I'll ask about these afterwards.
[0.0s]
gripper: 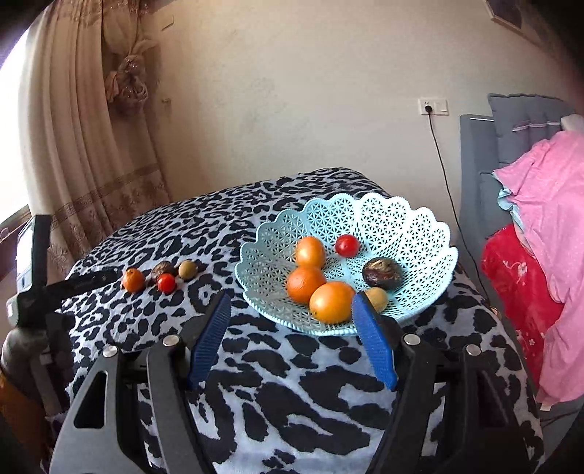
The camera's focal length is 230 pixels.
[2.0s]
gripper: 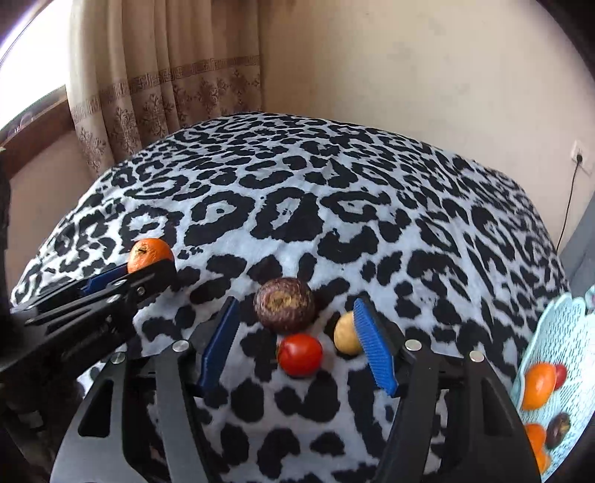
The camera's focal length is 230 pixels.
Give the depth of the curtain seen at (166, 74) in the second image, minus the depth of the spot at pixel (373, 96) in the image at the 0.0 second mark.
-35.8 centimetres
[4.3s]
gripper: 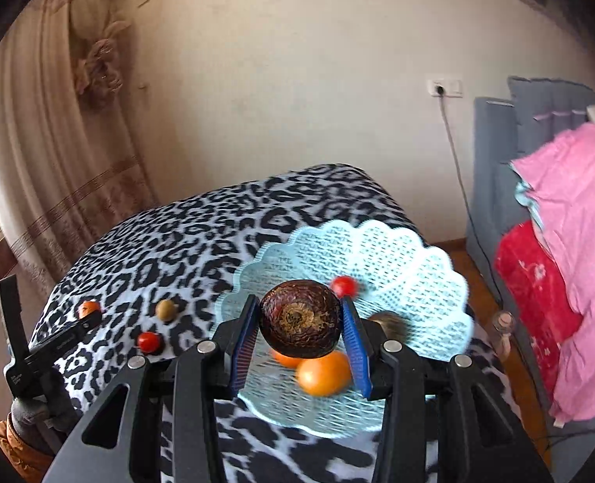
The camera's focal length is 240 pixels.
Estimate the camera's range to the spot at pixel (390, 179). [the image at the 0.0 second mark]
About 103.1 centimetres
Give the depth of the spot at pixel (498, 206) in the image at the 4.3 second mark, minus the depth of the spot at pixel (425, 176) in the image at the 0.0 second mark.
-19.1 centimetres
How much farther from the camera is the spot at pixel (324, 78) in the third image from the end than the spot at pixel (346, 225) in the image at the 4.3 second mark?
57.9 centimetres
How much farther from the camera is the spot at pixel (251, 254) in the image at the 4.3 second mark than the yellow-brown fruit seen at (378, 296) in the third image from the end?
16.5 centimetres
